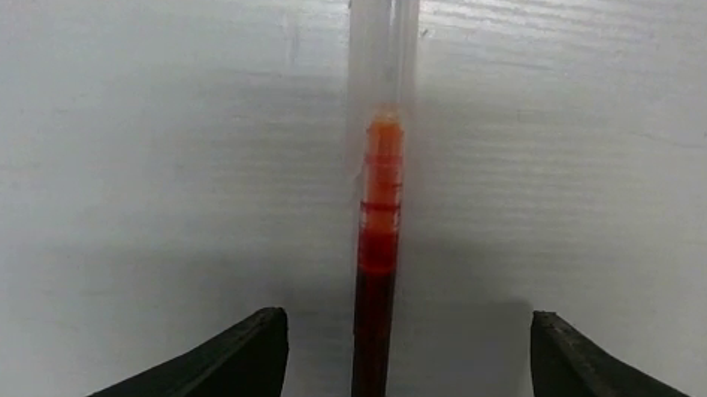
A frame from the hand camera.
Along the line the hand is pointing, how far ahead of the fingertips does the slim red pen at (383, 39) lie? Use inches. Digits only.
Answer: 1.6
What lateral offset separates the slim red pen from the gripper's fingertips? Use inches.
Answer: left by 0.2
